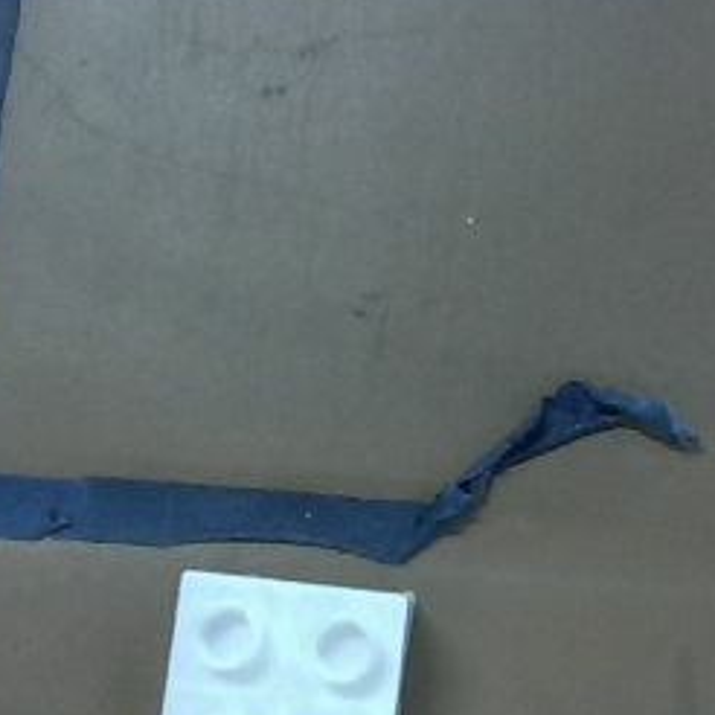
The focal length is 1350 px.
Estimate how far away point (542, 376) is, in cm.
21.0
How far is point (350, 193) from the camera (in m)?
0.22
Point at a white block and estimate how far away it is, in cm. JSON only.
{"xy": [283, 681], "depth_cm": 18.3}
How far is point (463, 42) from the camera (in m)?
0.22
